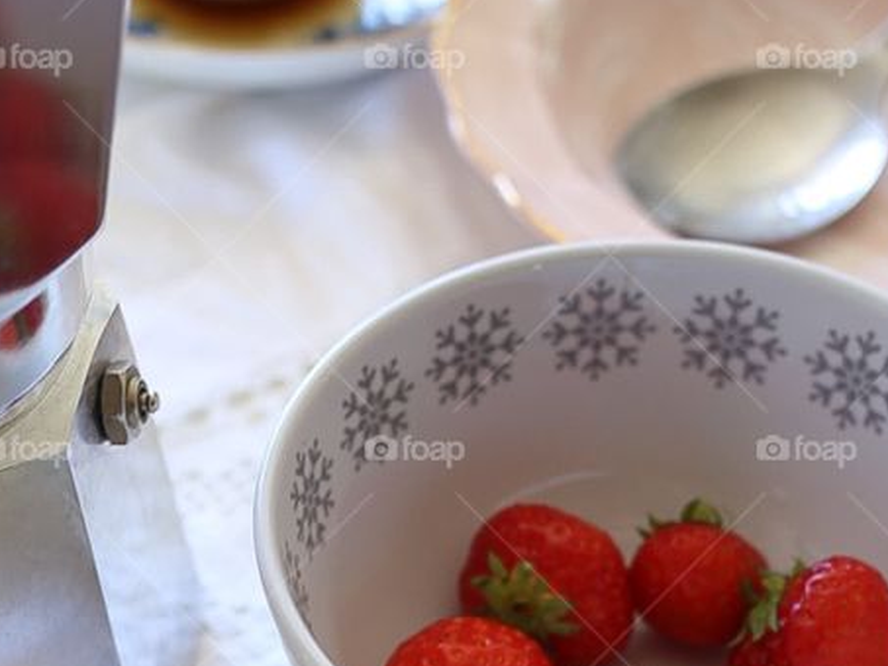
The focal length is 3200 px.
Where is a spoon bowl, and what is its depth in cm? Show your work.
Location: (761, 151)
Endpoints: (628, 183), (887, 120)
Span in the image = √((887 − 628)² + (183 − 120)²) = 267 px
True span ≈ 5.0 cm
Depth = focal length × true span / span in the image = 3200 × 5.0 / 267 = 59.9 cm
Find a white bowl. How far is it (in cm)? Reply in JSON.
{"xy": [641, 445], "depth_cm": 54.9}
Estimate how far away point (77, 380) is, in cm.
49.0
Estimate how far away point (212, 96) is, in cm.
62.0
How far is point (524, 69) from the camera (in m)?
0.59
